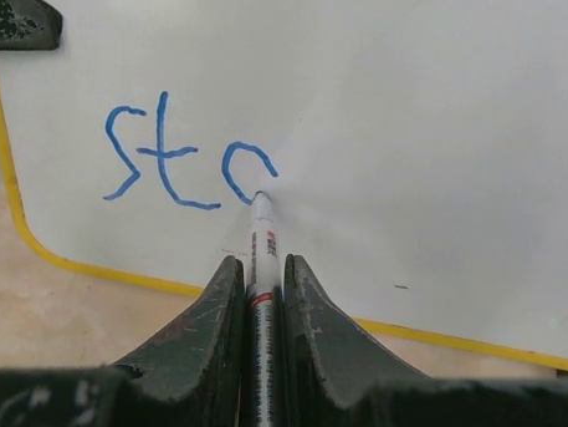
Q: Find the depth of point column 31, row 213. No need to be exact. Write numbers in words.
A: Twenty-four centimetres
Q: When you look at this picture and think about how far things are from the camera, which would you say is nearer, point column 45, row 44 or point column 369, row 299?
A: Point column 45, row 44
Q: How far back from the lens is point column 489, row 281? No need to be exact. Write numbers in words.
A: Twenty-two centimetres
Q: What depth does the camera see point column 37, row 122 at? No need to be exact. Write numbers in words.
A: Twenty-two centimetres
